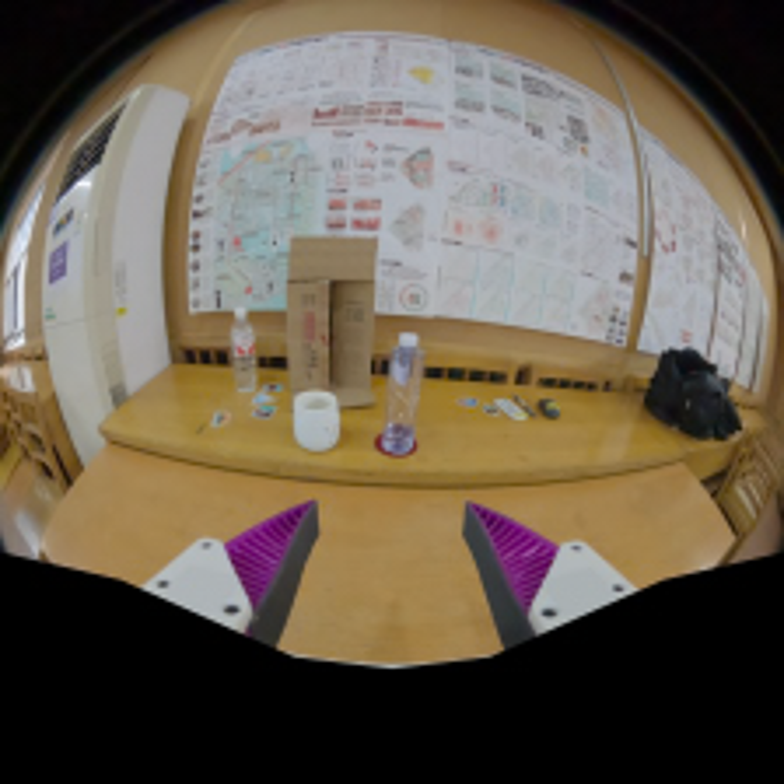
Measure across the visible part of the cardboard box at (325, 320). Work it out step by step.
Real span ≈ 21.5 cm
Opposite edges: (287, 320), (371, 322)
Span in the image = √((371 - 287)² + (322 - 320)²) = 84 px
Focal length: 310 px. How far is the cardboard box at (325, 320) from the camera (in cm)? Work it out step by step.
Distance = focal length × real span / span in the image = 310 × 21.5 / 84 = 79.3 cm
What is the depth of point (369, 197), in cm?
77.0
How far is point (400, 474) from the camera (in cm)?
56.7
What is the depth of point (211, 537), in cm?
40.5
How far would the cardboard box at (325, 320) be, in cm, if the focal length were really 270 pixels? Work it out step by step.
Distance = focal length × real span / span in the image = 270 × 21.5 / 84 = 69.1 cm
